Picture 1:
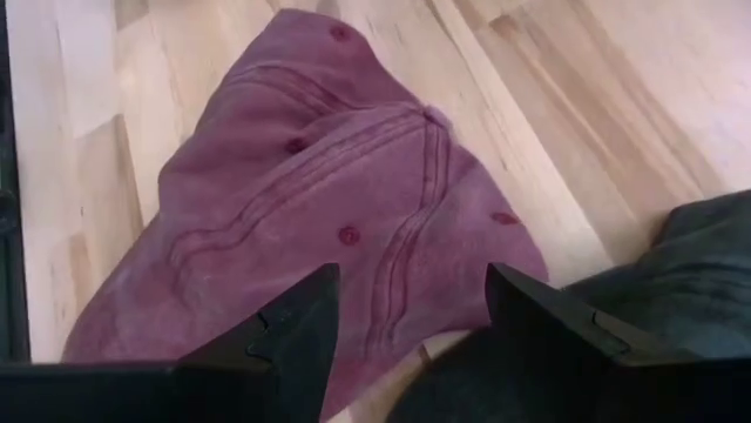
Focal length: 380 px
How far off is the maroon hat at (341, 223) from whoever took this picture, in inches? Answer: roughly 6.3 in
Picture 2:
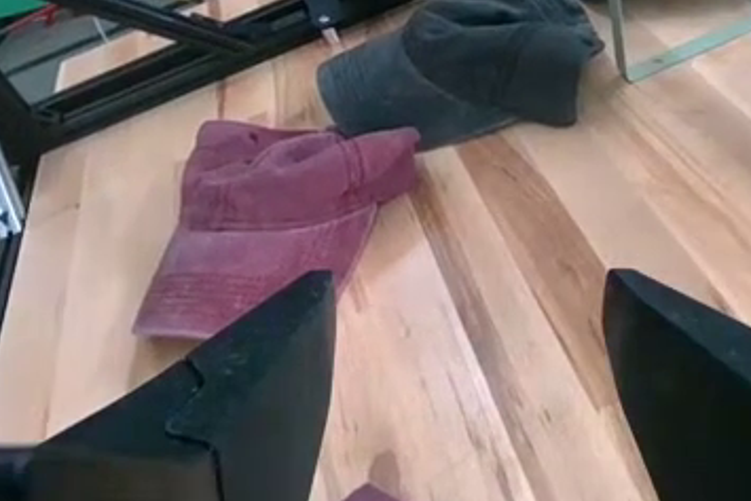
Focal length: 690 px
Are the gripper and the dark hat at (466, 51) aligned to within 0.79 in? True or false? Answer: false
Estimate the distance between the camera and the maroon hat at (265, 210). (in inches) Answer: roughly 17.2 in
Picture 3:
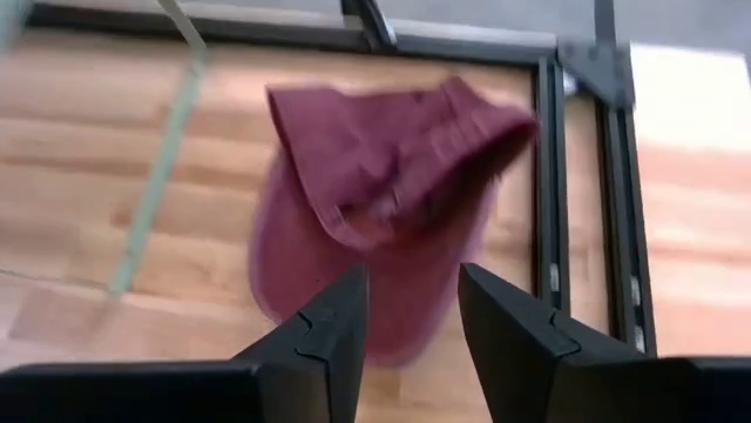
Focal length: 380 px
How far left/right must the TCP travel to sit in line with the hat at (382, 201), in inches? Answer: left: 0.5 in
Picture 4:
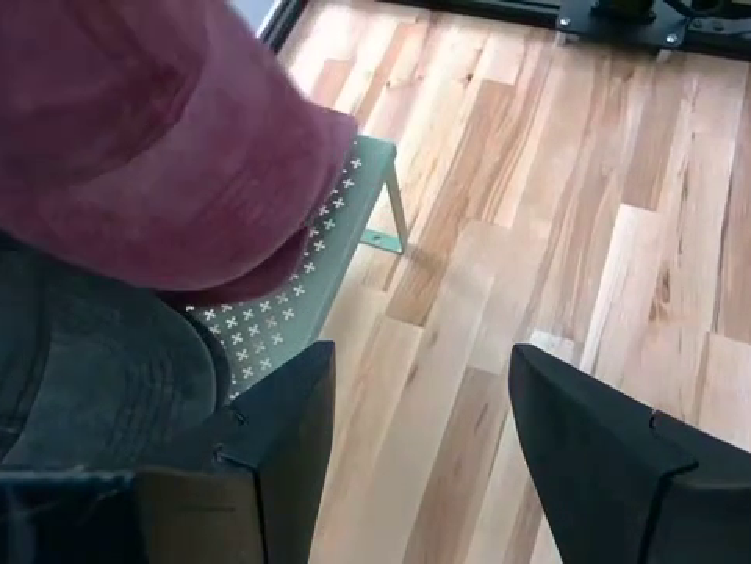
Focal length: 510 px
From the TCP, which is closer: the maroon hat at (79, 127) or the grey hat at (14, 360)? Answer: the maroon hat
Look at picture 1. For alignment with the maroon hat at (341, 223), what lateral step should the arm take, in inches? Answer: left: 1.1 in
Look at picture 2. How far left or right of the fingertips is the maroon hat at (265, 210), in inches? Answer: left: 4.2 in
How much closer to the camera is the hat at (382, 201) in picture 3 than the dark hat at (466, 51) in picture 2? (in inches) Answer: 8.4 in
